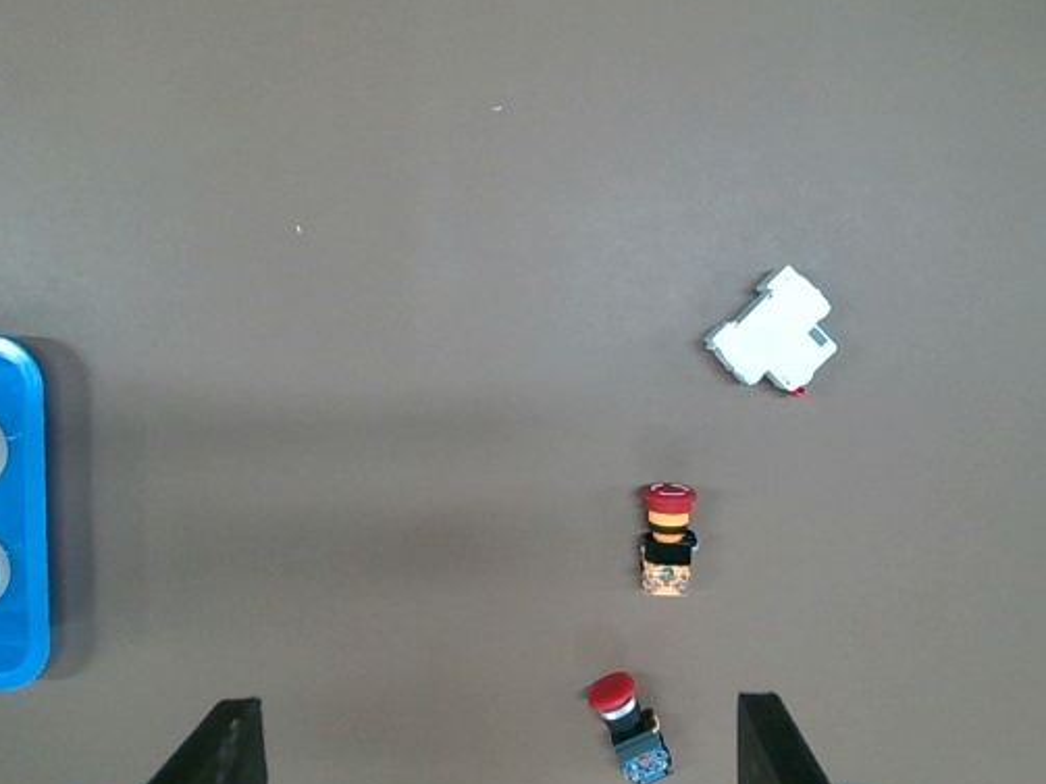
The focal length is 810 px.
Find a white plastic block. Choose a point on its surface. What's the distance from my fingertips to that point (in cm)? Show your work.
Where the fingertips would meet: pixel (500, 710), depth ≈ 16.4 cm
White plastic block: pixel (772, 342), depth ≈ 55.4 cm
Ahead = object depth - fingertip depth = 55.4 - 16.4 = 39.0 cm
Right of the fingertips ≈ 16.1 cm
Down from the fingertips ≈ -11.1 cm
Straight-line distance = √(ahead² + right² + down²) = √(39.0² + 16.1² + (-11.1)²) = 43.6 cm
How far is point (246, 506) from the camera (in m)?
0.606
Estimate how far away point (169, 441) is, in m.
0.601
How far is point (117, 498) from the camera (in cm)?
60.6
